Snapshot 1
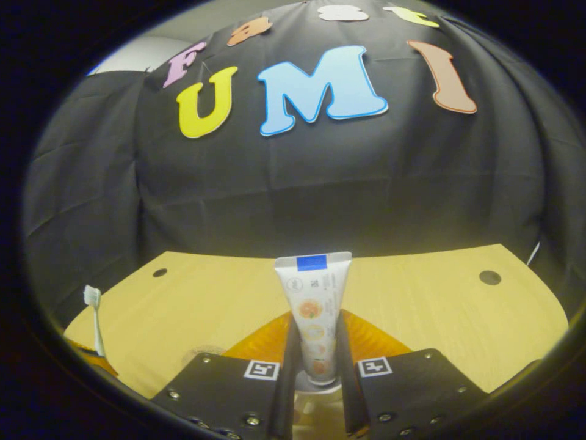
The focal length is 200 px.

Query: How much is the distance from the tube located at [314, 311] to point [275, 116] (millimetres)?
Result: 544 mm.
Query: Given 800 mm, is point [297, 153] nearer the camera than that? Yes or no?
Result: Yes.
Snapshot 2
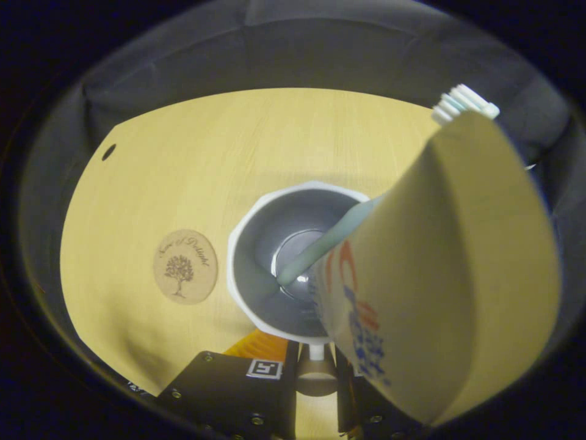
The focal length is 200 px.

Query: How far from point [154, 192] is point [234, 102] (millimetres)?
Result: 218 mm.
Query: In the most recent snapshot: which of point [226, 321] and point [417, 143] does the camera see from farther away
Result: Point [417, 143].
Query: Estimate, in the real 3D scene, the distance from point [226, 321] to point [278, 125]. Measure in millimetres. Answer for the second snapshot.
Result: 280 mm.
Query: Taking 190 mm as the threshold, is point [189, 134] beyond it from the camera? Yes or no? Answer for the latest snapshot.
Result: Yes.
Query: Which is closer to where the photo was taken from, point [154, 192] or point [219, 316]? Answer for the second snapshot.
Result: Point [219, 316].
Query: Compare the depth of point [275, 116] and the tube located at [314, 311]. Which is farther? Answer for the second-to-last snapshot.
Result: Point [275, 116].
